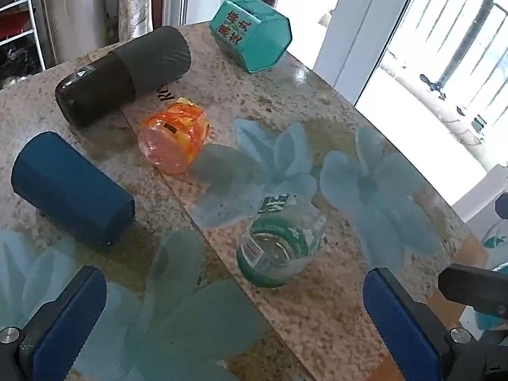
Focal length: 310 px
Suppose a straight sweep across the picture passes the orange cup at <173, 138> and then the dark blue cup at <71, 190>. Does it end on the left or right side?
Left.
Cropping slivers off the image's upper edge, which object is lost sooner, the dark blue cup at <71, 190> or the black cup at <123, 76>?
The black cup.
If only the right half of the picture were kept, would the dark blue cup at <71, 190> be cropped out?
Yes.
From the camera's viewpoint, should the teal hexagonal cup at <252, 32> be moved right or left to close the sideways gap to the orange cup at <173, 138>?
Left.
